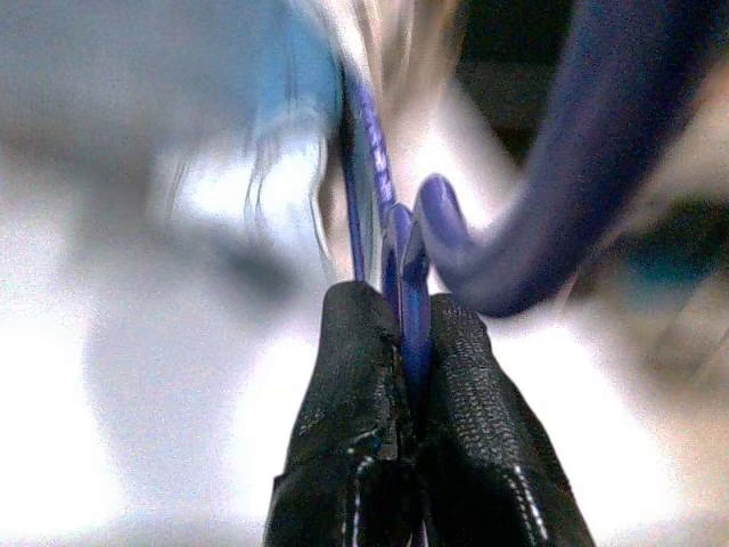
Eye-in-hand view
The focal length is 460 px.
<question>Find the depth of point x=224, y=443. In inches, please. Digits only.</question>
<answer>8.4</answer>
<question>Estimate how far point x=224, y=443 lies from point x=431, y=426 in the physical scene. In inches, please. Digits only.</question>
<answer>7.0</answer>
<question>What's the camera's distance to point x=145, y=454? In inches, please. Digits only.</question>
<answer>8.2</answer>
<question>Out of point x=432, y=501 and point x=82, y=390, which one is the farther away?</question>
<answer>point x=82, y=390</answer>
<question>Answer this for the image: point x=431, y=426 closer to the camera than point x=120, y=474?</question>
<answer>yes</answer>
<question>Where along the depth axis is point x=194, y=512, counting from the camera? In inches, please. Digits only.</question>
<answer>7.5</answer>
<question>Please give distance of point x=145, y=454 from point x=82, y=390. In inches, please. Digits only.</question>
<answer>2.1</answer>
